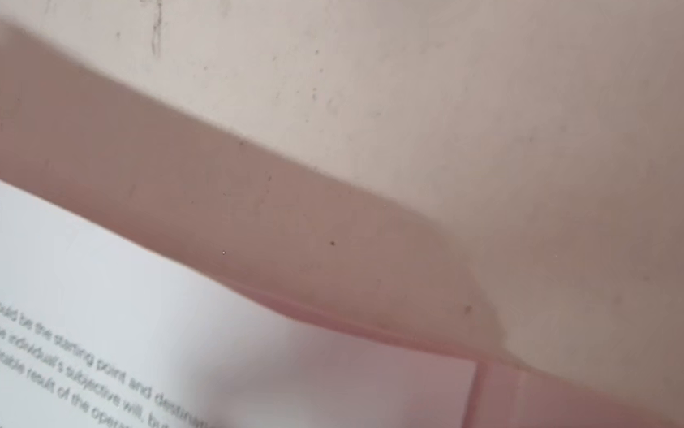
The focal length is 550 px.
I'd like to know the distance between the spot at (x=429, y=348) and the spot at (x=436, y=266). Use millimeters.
14 millimeters.

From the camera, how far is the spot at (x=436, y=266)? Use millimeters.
108 millimeters.

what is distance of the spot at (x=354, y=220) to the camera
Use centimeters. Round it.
12 centimeters.

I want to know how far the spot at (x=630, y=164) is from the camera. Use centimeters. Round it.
9 centimeters.

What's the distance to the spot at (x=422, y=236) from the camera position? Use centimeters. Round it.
11 centimeters.

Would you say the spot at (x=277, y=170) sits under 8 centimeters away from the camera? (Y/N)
N.

